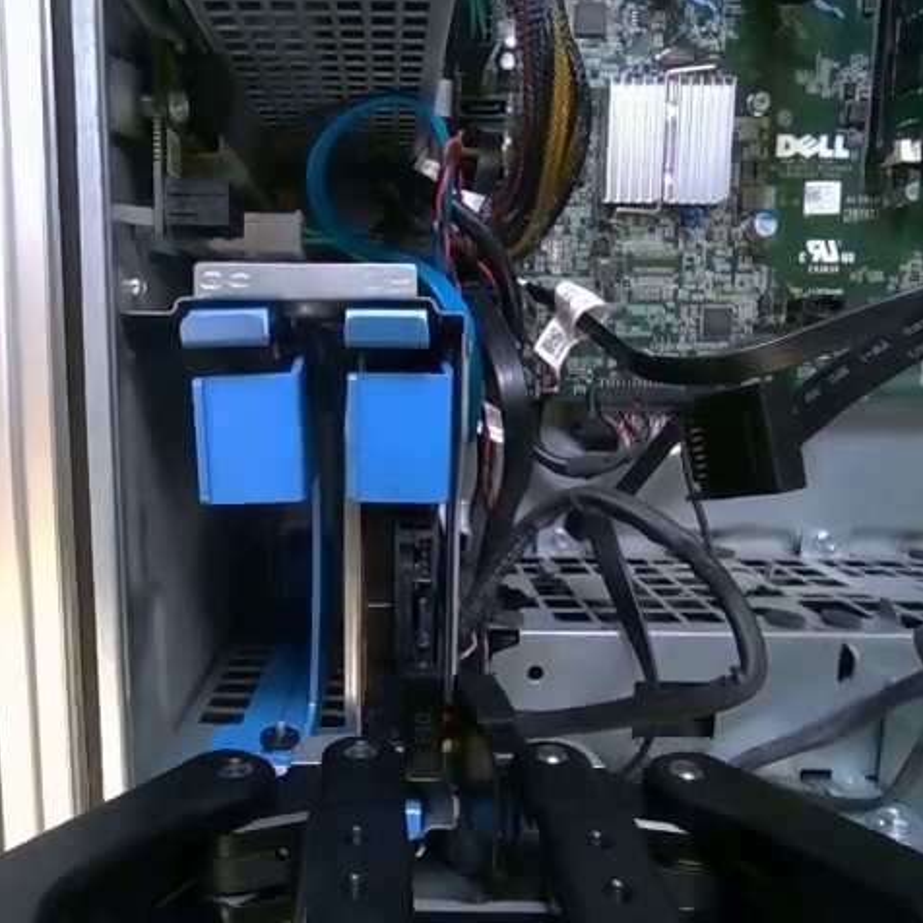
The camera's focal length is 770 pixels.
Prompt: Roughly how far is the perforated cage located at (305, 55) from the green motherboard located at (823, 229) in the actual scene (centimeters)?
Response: Around 20.9 centimeters.

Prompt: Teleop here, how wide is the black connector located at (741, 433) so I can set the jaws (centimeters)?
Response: My estimate is 1.3 centimeters.

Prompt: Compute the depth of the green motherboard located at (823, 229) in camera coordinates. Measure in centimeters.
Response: Close to 27.7 centimeters.

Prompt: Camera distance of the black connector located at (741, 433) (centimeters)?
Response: The camera is 9.5 centimeters from the black connector located at (741, 433).

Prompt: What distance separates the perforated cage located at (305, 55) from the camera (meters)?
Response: That's 0.171 meters.

